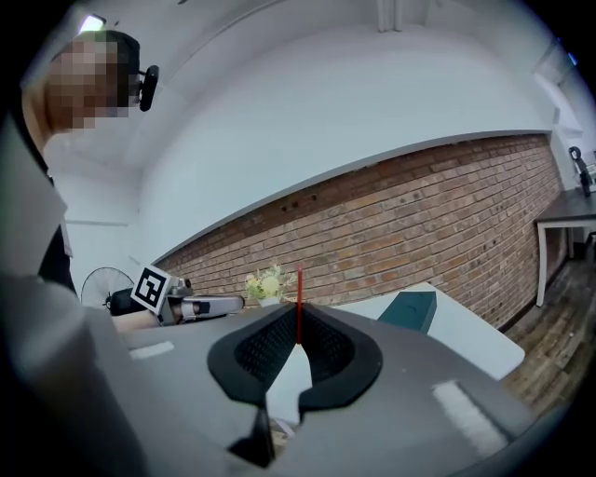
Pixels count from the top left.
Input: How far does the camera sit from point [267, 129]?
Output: 72.6 centimetres
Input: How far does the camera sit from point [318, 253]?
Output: 78.3 centimetres
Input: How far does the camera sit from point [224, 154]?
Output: 83.1 centimetres
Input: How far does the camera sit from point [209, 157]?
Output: 88.3 centimetres
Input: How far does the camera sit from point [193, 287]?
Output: 117.0 centimetres
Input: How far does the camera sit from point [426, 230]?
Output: 59.9 centimetres
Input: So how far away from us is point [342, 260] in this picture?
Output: 74.1 centimetres
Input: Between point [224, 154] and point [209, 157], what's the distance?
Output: 17.4 centimetres
